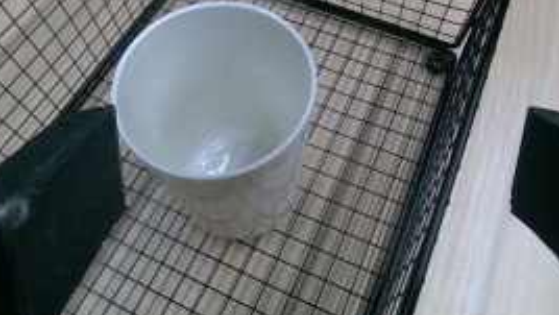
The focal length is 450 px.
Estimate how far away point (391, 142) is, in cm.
26.4
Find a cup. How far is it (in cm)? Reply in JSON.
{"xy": [215, 117], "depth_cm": 24.9}
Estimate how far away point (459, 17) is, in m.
0.311
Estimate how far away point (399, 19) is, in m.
0.307
